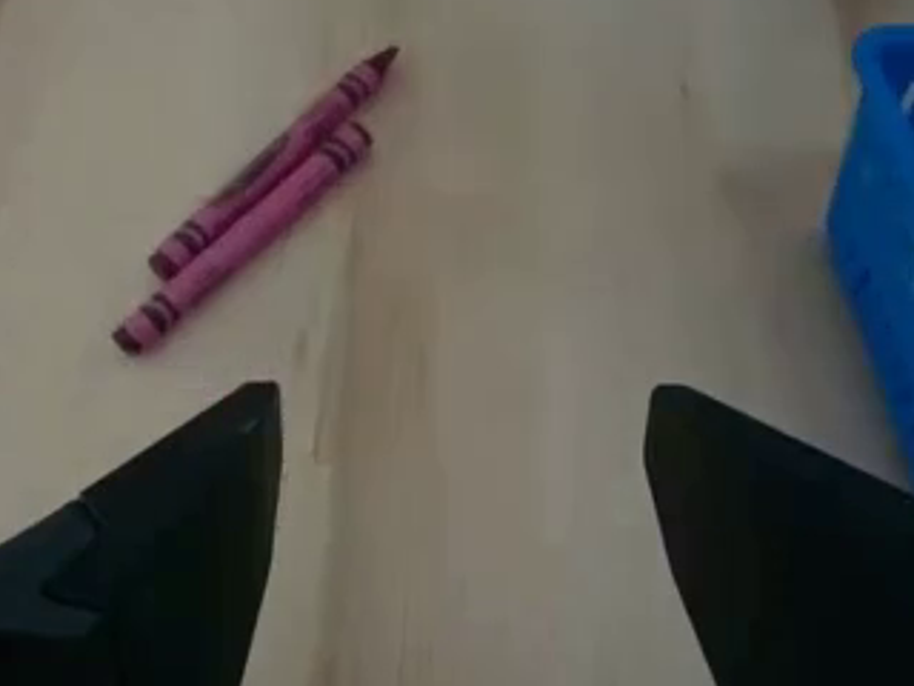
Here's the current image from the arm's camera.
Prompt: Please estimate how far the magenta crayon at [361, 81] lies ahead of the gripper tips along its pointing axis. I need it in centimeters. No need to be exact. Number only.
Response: 15

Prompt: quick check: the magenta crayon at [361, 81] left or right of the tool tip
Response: left

